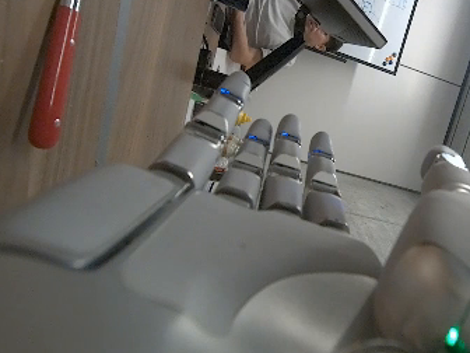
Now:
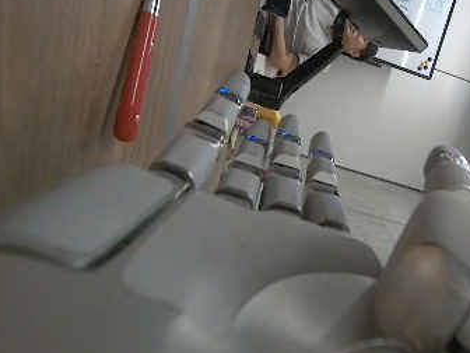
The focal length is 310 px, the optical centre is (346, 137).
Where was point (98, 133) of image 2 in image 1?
[9, 140]
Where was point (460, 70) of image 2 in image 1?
[424, 65]
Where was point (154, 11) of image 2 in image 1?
[74, 6]
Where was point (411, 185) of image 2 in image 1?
[381, 179]
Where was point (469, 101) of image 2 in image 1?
[432, 96]
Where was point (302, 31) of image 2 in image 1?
[265, 25]
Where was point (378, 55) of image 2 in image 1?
[342, 50]
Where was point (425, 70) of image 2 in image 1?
[391, 65]
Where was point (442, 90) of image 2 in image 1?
[407, 85]
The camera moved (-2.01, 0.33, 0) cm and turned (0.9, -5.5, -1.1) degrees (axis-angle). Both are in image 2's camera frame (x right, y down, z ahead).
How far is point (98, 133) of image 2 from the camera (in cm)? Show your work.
Match in image 1: (9, 140)
Lens distortion: small
Without the rotation = (9, 140) rotated by (-0.9, 5.5, 1.1) degrees = (68, 139)
Shift in x = 68 - 98 = -30 px
Pixels from centre = 68 - 346 = -278 px
Depth = (focal length * move right - pixels from centre * move ahead) / shift = (310 * (-2.01) - (-278) * 0) / (-30) = (-623.1 - 0) / (-30) = -623.1 / (-30) = 20.8 cm
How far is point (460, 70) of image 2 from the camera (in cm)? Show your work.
Match in image 1: (424, 65)
Lens distortion: small, but non-square pixels can throw off triangulation
Depth ≈ 229.9 cm
